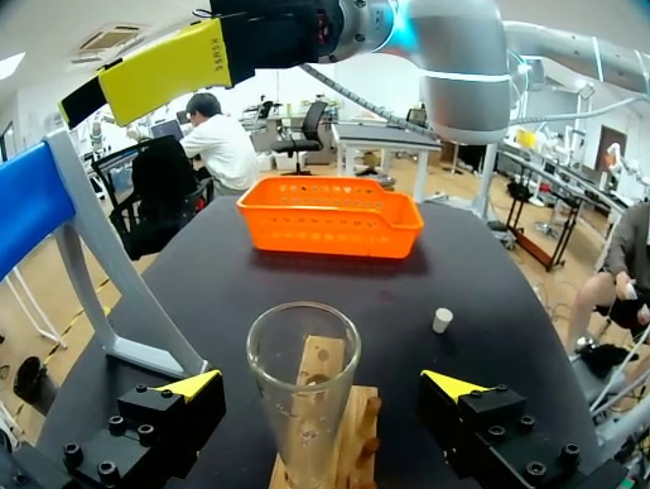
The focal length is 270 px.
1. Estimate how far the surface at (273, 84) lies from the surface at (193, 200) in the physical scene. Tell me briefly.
Straight line: 4399 millimeters.
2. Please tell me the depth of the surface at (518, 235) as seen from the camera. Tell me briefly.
I'd estimate 2022 millimeters.
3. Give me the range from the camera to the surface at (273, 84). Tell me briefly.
4403 millimeters, roughly.
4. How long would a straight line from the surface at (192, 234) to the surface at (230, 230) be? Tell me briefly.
Straight line: 84 millimeters.
